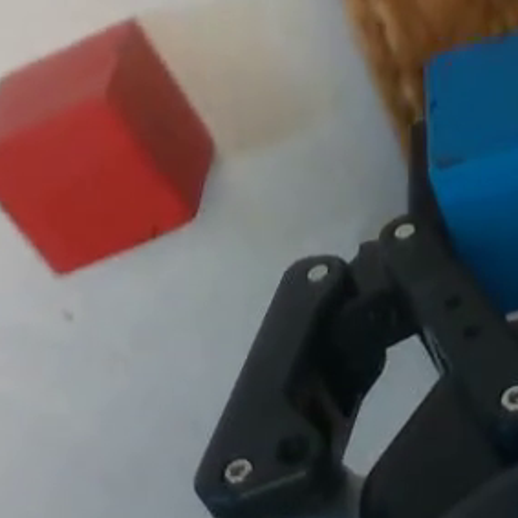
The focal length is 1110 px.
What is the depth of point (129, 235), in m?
0.337
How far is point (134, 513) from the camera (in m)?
0.490
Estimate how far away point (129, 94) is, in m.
0.324
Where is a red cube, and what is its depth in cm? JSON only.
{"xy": [90, 147], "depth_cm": 31.8}
